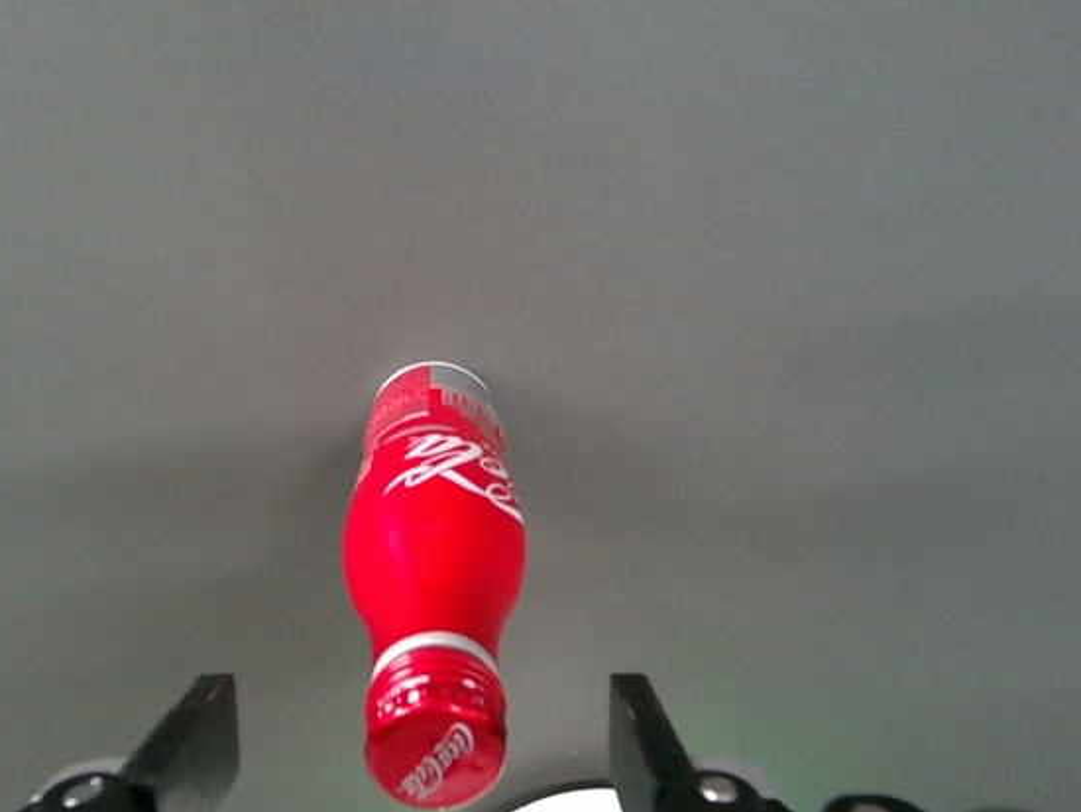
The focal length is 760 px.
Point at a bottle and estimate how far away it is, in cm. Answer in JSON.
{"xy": [437, 533], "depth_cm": 18.1}
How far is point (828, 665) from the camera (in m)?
0.373
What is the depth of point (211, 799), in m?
0.130
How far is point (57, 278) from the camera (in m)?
0.284
